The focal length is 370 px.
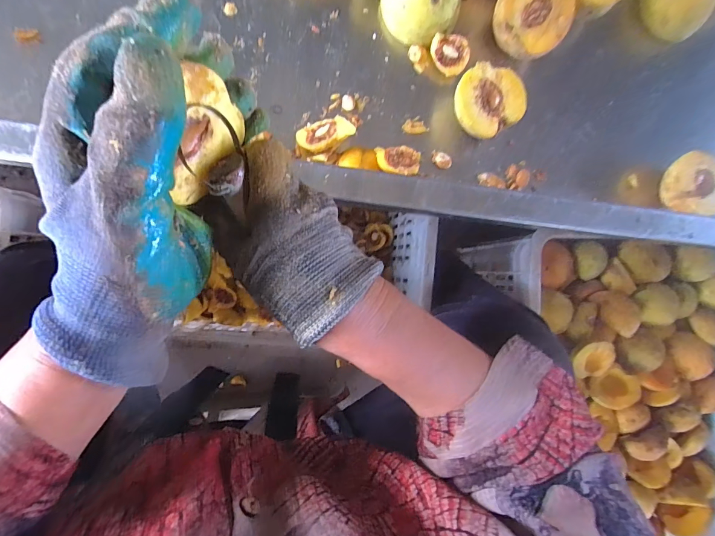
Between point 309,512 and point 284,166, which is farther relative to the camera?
point 309,512

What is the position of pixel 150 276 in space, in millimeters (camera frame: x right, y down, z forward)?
(-88, 3, 154)

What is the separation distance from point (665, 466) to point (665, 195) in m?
0.450

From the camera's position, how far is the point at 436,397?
0.712ft

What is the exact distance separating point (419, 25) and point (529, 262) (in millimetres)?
334

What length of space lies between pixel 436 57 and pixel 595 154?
189mm

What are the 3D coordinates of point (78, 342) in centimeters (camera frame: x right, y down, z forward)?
(-12.0, 3.2, 15.7)

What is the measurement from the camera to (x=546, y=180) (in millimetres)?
365

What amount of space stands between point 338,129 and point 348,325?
0.616 ft

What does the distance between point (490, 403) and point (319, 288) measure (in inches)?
5.01

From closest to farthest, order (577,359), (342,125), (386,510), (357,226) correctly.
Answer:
1. (386,510)
2. (342,125)
3. (577,359)
4. (357,226)

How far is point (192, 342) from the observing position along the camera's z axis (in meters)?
0.431

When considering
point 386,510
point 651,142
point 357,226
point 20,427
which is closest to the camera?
point 20,427

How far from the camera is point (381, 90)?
0.336m

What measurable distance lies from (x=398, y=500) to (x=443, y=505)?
3.6 cm

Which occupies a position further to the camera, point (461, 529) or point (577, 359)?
point (577, 359)

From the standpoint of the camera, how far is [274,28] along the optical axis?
1.053 ft

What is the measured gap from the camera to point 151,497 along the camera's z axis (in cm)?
20.3

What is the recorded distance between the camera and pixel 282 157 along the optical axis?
19.0 cm

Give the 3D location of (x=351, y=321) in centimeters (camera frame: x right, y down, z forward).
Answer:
(-0.3, 2.9, 20.0)

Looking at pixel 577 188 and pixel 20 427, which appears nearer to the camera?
pixel 20 427

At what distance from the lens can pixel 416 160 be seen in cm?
32.6

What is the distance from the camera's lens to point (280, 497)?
0.741 feet
